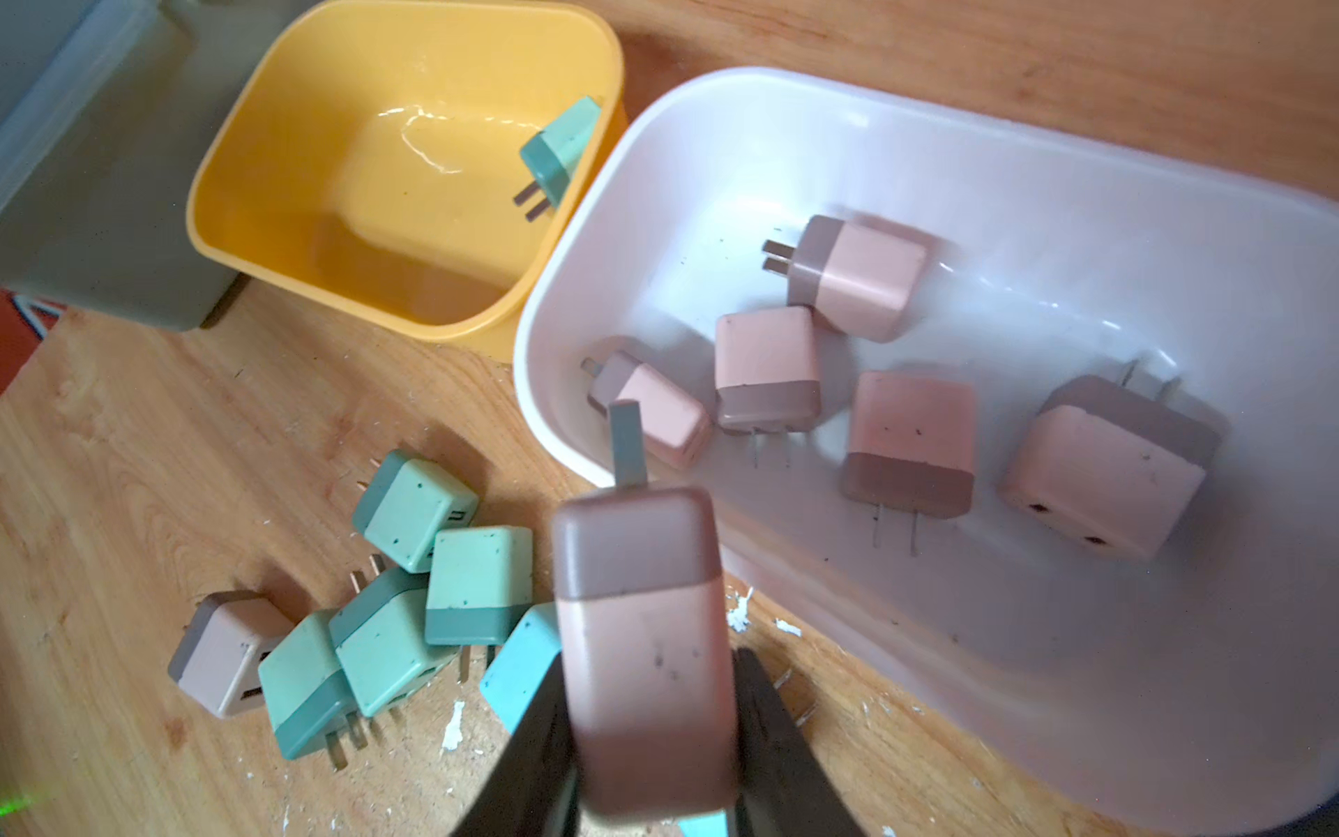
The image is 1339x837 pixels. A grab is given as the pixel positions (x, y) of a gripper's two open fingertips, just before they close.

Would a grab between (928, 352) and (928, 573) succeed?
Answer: Yes

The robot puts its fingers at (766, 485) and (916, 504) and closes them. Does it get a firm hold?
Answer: No

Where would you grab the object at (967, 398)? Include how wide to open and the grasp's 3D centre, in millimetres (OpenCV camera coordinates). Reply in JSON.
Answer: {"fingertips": [[851, 552], [946, 361]], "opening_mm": 84, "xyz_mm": [99, 18, 190]}

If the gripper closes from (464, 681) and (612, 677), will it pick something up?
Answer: Yes

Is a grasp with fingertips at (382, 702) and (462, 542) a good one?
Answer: No

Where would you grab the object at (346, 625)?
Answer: [[381, 564], [471, 686]]

